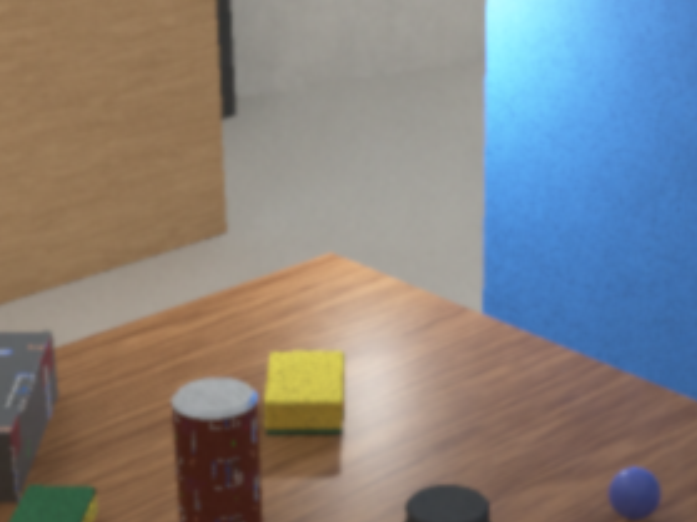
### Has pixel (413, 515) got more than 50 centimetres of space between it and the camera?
Yes

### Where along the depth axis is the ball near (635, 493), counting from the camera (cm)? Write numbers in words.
One hundred thirty-seven centimetres

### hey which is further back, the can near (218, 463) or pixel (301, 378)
Pixel (301, 378)

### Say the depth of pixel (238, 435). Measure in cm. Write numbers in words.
One hundred thirty-four centimetres

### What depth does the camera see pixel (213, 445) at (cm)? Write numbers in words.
One hundred thirty-three centimetres

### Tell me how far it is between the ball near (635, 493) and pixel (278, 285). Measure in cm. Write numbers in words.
Sixty centimetres

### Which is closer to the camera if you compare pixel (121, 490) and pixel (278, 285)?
Pixel (121, 490)

